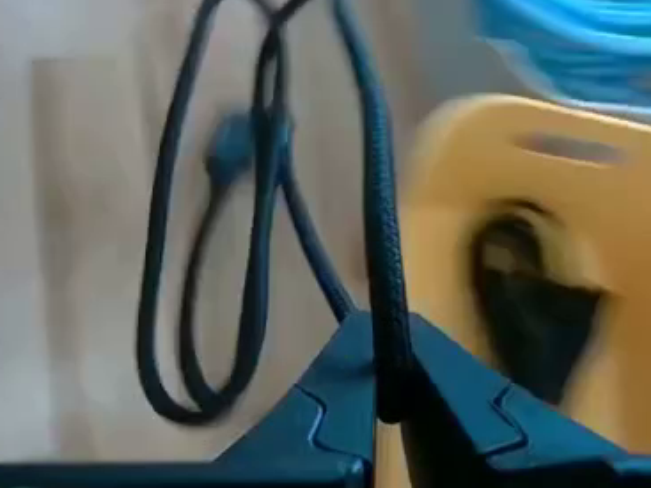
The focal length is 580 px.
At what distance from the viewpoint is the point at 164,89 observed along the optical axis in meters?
0.247

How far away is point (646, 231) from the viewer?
0.251 m

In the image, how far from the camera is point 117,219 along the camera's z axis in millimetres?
228

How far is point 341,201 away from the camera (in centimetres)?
25.5

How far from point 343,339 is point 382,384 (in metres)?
0.014

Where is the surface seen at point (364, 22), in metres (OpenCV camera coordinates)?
(0.020, -0.110, 0.285)

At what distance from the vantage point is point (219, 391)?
22.0 centimetres

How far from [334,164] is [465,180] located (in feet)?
0.194

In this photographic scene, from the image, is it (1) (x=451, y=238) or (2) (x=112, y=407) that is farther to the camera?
(1) (x=451, y=238)

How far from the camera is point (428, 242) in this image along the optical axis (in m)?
0.255

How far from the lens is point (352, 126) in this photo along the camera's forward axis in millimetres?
266

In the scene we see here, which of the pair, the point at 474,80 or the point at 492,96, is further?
the point at 474,80

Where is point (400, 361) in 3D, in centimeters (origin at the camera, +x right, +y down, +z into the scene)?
(1.1, 1.8, 8.7)

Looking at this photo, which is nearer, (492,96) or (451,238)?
(492,96)

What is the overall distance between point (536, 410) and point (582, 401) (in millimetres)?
213

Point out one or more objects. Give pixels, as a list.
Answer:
- black cable [250, 178]

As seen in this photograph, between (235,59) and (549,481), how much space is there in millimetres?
243

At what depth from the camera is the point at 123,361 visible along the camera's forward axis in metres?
0.215
